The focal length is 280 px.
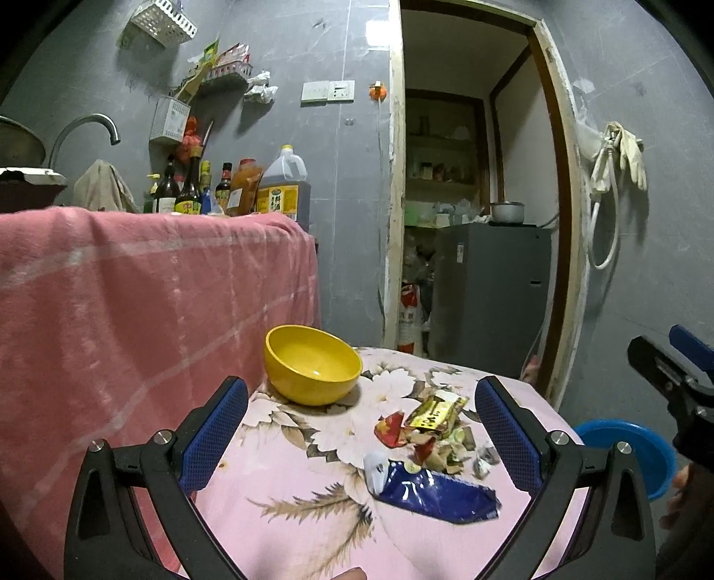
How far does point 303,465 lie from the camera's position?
0.233 metres

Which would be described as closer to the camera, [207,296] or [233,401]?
[233,401]

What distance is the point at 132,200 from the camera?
0.488m

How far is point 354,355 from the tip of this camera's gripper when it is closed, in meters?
0.278

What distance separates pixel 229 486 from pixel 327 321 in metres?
0.659

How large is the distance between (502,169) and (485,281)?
113.0cm

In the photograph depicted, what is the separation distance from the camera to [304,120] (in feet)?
2.374

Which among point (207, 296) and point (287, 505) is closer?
point (287, 505)

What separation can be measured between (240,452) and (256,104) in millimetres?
988

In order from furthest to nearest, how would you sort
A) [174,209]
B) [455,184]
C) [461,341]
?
[455,184], [461,341], [174,209]

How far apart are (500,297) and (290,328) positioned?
1079 millimetres

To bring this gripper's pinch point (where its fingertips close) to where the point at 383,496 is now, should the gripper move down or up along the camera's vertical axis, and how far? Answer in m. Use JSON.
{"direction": "down", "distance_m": 0.139}

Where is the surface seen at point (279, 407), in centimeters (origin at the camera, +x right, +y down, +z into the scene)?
(-9.9, 13.4, 31.5)

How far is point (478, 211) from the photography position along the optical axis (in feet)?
6.336

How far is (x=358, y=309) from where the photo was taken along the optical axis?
830 mm

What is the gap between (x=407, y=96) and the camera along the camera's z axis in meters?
1.765

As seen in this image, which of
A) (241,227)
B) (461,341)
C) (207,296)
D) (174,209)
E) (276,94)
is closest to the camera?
(207,296)

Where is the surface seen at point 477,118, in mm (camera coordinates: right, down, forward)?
(973, -1489, 1731)

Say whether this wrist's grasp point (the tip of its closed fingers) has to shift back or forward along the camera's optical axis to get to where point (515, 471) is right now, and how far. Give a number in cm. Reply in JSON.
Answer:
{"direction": "back", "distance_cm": 6.4}

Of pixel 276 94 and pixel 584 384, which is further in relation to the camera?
pixel 584 384

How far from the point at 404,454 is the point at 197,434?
0.267 meters

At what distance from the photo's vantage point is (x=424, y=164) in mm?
1920

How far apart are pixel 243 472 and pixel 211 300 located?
17.5cm

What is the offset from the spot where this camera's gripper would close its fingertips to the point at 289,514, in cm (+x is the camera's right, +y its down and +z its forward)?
(-5.7, 14.4, 4.2)

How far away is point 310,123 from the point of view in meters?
0.726

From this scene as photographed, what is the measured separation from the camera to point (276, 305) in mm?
447

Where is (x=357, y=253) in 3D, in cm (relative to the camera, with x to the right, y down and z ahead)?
(-0.2, -13.9, 80.0)
